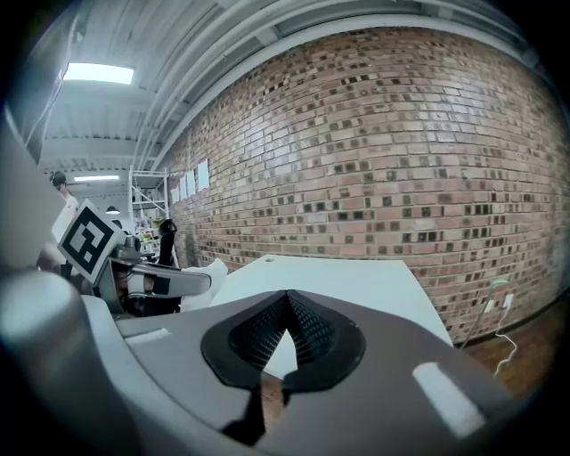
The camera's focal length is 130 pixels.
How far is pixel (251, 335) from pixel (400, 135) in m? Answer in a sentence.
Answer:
The segment joining pixel (251, 335) and pixel (400, 135) has a length of 0.846 m.
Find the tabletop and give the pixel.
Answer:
(356, 280)
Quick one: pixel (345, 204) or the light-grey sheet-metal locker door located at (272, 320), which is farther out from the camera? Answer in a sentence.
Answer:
This photo doesn't show any light-grey sheet-metal locker door.
